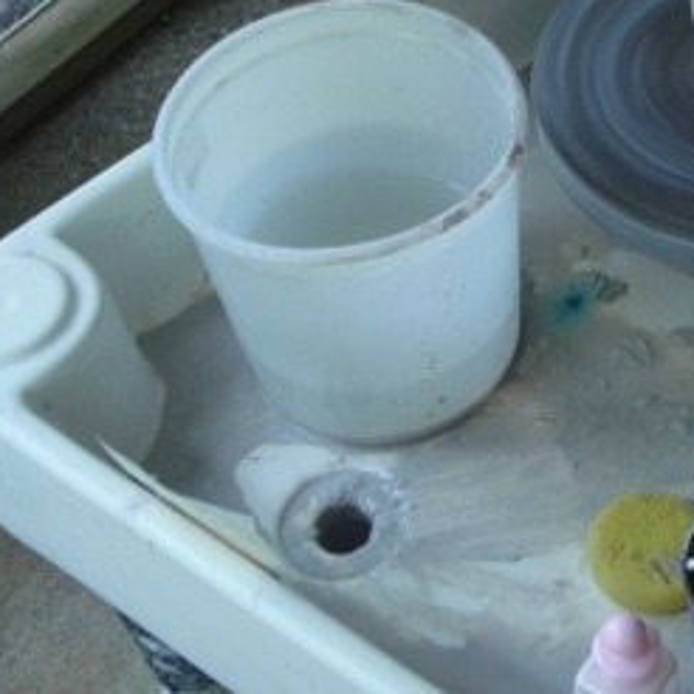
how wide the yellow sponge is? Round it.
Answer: 7 cm.
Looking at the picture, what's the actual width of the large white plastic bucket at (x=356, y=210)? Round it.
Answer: 21 cm.
